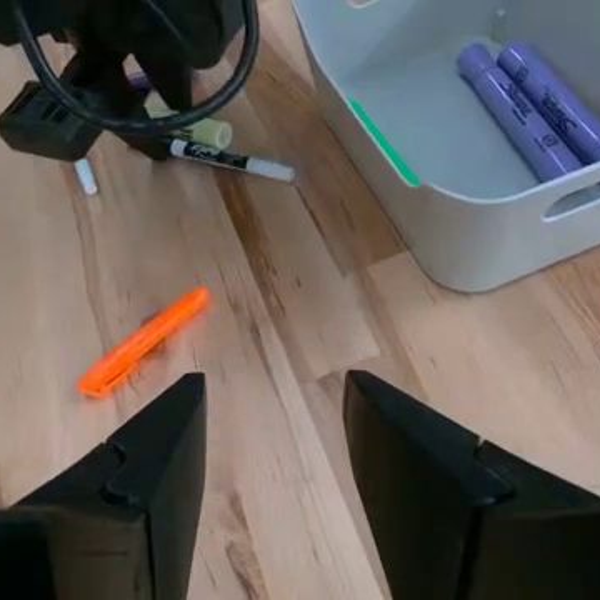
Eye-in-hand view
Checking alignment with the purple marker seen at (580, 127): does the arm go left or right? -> right
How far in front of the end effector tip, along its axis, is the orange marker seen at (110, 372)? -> 16 centimeters
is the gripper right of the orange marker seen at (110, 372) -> yes
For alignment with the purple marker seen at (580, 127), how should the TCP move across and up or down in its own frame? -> right: 17 centimeters; up: 4 centimeters
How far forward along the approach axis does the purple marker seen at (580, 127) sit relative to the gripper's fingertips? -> 20 centimeters
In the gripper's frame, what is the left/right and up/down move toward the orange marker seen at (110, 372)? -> left: 7 centimeters; down: 8 centimeters
